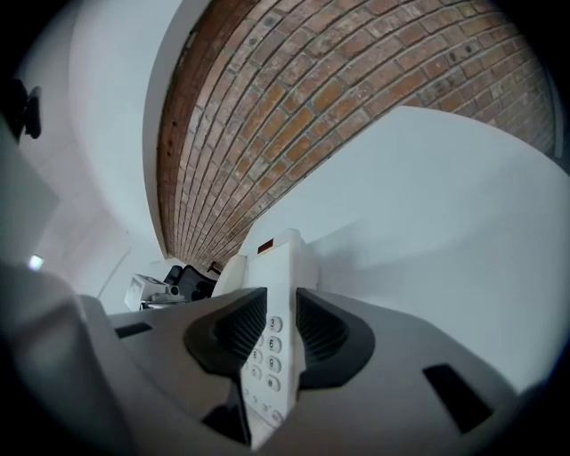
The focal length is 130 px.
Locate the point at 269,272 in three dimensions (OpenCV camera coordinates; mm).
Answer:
(-17, 58, 153)

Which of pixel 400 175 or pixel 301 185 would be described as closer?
pixel 400 175

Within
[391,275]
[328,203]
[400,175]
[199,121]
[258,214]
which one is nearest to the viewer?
[391,275]

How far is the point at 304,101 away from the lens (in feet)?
1.058

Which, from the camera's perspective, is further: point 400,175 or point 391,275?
point 400,175

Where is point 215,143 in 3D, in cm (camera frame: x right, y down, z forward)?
(-28.5, -33.0, 48.2)

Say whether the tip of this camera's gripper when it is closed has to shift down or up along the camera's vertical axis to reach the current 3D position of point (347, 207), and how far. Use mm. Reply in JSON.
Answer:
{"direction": "up", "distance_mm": 84}

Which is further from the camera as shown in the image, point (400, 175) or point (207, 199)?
point (207, 199)

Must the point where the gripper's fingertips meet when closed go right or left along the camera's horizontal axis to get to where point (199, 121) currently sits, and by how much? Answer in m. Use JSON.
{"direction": "left", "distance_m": 0.337}

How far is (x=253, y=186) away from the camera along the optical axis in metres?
0.595

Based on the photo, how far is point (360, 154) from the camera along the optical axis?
30.6 cm

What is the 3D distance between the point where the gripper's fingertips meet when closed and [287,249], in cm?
4.8

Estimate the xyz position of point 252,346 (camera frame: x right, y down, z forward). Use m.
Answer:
(-0.024, 0.096, 0.081)

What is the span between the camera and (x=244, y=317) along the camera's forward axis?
2.99 inches

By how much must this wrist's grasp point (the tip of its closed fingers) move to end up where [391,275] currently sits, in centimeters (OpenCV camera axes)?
(15.0, 1.7, 3.8)

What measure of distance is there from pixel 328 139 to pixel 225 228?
813 millimetres

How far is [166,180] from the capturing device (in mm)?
703

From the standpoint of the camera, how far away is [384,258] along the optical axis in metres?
0.163

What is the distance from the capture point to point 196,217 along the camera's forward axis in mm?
910

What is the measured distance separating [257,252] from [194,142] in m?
0.627

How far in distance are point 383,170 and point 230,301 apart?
31.9 cm

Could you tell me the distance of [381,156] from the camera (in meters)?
0.242

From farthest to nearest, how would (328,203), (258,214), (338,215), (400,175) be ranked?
(258,214)
(328,203)
(338,215)
(400,175)

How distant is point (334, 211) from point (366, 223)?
0.290 ft

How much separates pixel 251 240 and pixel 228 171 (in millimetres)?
331

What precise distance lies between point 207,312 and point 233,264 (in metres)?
0.141

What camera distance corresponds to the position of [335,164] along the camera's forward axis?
0.381 meters
